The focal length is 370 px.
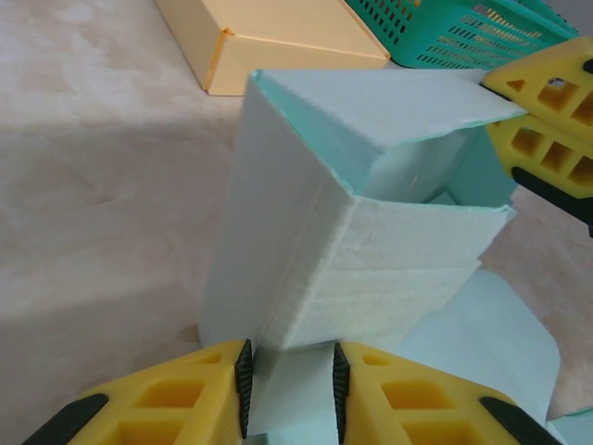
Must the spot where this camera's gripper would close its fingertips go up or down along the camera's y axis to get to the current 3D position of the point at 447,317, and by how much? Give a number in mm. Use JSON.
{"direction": "down", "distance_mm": 20}

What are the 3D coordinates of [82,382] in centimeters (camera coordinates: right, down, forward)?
(-6.7, 5.1, 11.7)

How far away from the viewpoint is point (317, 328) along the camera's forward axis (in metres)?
0.086

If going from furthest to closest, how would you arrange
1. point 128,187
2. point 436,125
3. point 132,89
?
point 132,89 → point 128,187 → point 436,125

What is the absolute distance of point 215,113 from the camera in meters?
0.220

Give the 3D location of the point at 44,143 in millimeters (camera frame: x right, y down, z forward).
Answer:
(-107, -36, 157)

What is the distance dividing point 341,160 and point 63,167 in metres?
0.140

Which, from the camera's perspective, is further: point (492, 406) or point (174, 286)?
point (174, 286)

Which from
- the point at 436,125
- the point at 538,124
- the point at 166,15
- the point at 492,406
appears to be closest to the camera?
the point at 492,406

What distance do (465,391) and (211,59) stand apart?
20.8cm

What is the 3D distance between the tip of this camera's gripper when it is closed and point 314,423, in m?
0.061

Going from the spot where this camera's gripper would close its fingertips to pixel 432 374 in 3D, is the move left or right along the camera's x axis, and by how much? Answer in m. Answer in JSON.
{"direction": "right", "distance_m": 0.027}

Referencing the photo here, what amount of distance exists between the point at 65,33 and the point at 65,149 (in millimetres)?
86

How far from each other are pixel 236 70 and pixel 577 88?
17.0 centimetres

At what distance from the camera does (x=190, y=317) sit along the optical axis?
0.145m

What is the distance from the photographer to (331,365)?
0.104m

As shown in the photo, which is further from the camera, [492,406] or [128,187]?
[128,187]

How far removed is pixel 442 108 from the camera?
9.5cm

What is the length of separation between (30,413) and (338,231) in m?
0.110

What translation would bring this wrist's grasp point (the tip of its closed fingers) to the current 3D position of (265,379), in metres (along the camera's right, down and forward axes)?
(-0.007, 0.007, 0.003)

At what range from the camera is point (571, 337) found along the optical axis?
26.2cm

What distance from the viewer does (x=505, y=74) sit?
0.137 meters

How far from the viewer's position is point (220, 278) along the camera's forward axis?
0.110m

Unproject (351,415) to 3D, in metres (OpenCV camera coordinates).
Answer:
(0.012, 0.038, 0.072)

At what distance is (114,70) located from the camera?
0.201 meters

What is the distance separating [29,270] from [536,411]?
25.7 cm

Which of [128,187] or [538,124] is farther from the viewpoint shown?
[128,187]
